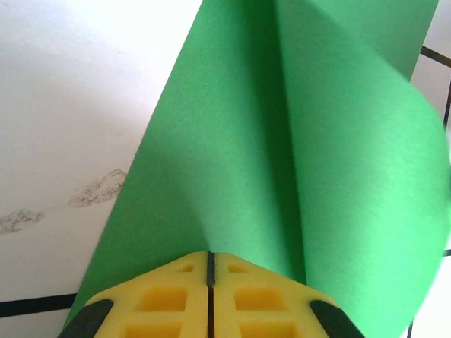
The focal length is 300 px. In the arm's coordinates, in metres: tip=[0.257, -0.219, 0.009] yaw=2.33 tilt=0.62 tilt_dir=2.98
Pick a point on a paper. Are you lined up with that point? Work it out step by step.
Paper: at (291, 148)
Spot straight below the gripper: (208, 264)
Gap right in the picture ≈ 0.032 m
Gap up in the picture ≈ 0.036 m
Picture right, in the arm's axes = (cos(yaw), sin(yaw)) = (cos(2.33), sin(2.33)) = (-0.688, 0.725)
Picture up, in the arm's axes = (-sin(yaw), cos(yaw)) = (-0.725, -0.688)
Move = gap right * picture right + gap up * picture up = 0.032 * (-0.688, 0.725) + 0.036 * (-0.725, -0.688) = (-0.048, -0.002) m
Target = tip + move = (0.257, -0.219) + (-0.048, -0.002) = (0.209, -0.221) m
Length of the move = sqrt((-0.048)^2 + (-0.002)^2) = 0.048 m
Lined up (within 0.02 m)? 0.048 >= 0.02, so no
